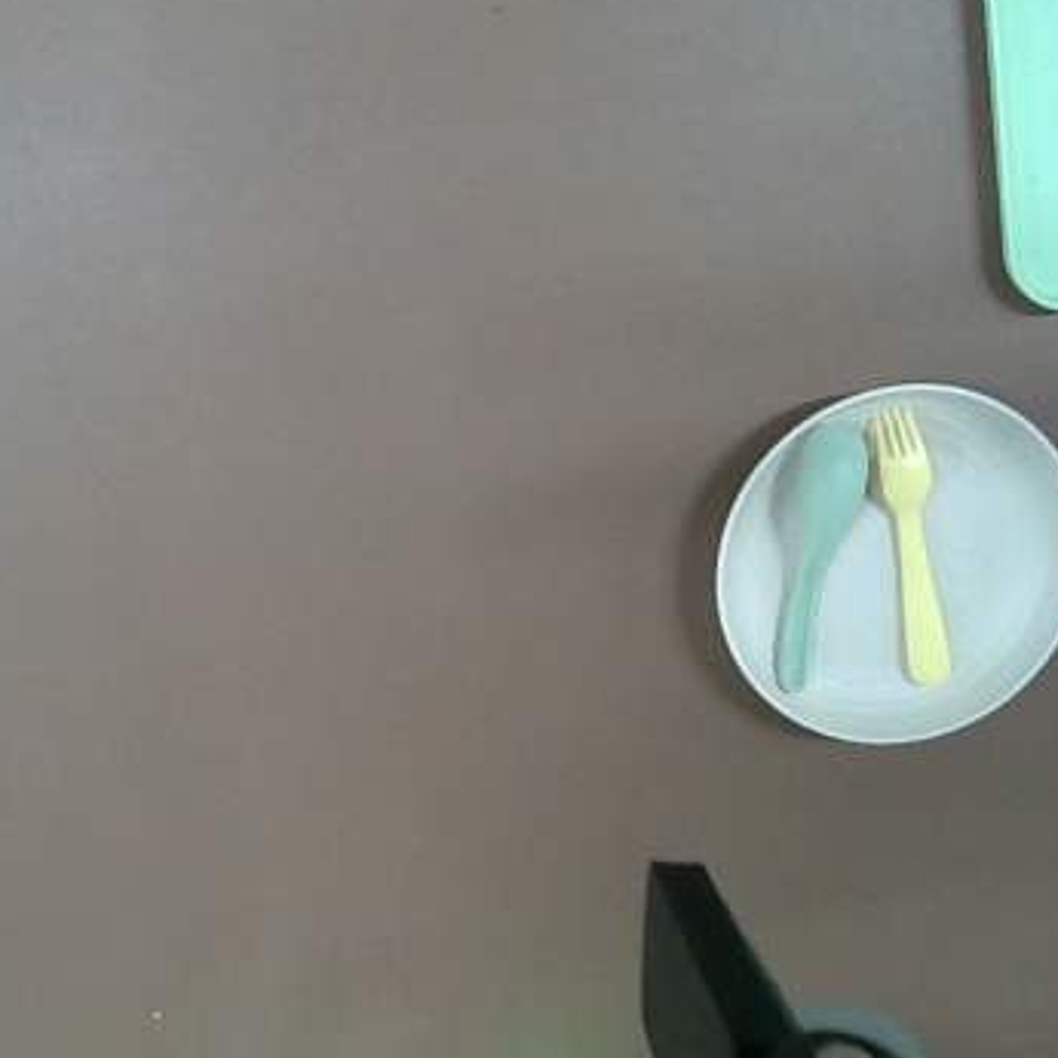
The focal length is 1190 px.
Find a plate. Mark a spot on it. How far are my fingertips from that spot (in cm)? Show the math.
Where the fingertips would meet: pixel (296, 931), depth ≈ 16.4 cm
Plate: pixel (1007, 513), depth ≈ 64.4 cm
Ahead = object depth - fingertip depth = 64.4 - 16.4 = 48.0 cm
Right of the fingertips ≈ 35.7 cm
Down from the fingertips ≈ -4.5 cm
Total distance = √(ahead² + right² + down²) = √(48.0² + 35.7² + (-4.5)²) = 60.0 cm
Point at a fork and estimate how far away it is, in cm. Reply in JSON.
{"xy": [903, 461], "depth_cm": 62.4}
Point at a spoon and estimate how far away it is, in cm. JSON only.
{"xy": [829, 498], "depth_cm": 62.4}
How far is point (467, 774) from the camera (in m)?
0.68
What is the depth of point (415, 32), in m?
0.59
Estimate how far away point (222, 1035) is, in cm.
70.8
